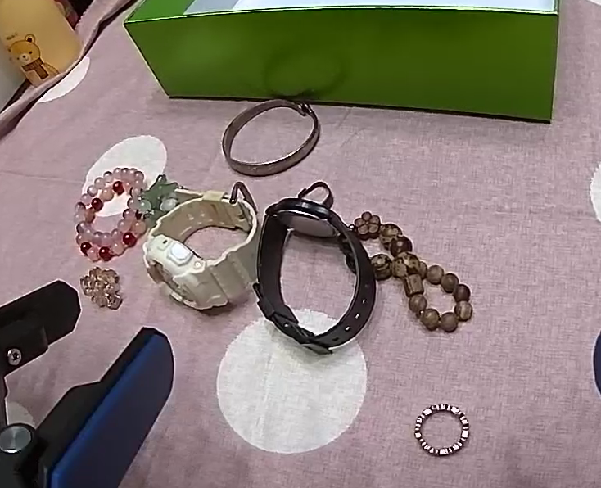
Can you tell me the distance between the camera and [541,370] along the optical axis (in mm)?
189

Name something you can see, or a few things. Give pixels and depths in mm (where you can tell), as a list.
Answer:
- metal bangle [271,137]
- pink bead bracelet [106,211]
- brown bead bracelet [413,268]
- small ring [443,428]
- black watch [315,271]: 250 mm
- cream watch [204,256]

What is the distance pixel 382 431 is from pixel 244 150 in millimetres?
187

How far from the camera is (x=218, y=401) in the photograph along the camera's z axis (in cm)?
23.0

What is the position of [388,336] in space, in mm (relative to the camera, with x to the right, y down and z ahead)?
(38, 42, 220)

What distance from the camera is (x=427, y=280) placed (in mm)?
227

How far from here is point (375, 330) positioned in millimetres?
223

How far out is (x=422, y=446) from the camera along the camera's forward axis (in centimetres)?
19.0

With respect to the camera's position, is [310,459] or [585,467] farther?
[310,459]

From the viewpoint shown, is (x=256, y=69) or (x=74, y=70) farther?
(x=74, y=70)

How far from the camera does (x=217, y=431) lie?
22.2 cm

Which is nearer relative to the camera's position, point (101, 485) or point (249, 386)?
point (101, 485)

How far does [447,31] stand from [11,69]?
18.49 inches

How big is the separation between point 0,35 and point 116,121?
7.50 inches

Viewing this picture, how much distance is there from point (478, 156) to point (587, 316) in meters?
0.105

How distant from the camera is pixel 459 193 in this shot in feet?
0.806

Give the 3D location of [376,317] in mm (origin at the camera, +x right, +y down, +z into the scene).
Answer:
(34, 34, 227)

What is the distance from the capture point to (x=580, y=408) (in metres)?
0.174
